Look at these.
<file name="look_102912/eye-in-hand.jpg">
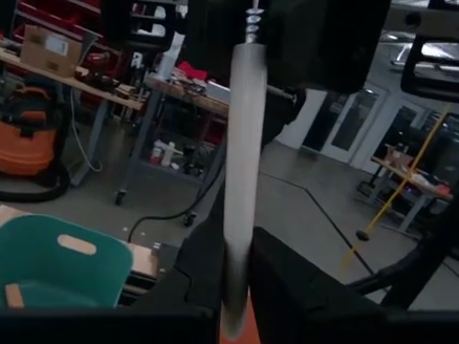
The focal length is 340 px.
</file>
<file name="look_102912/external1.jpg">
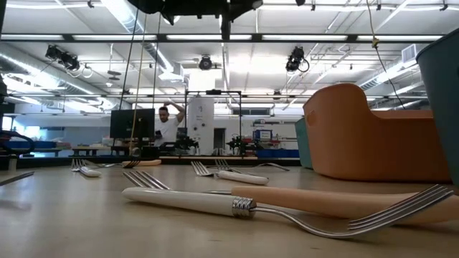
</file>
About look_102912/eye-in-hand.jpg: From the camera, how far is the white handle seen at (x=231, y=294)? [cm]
9.8 cm
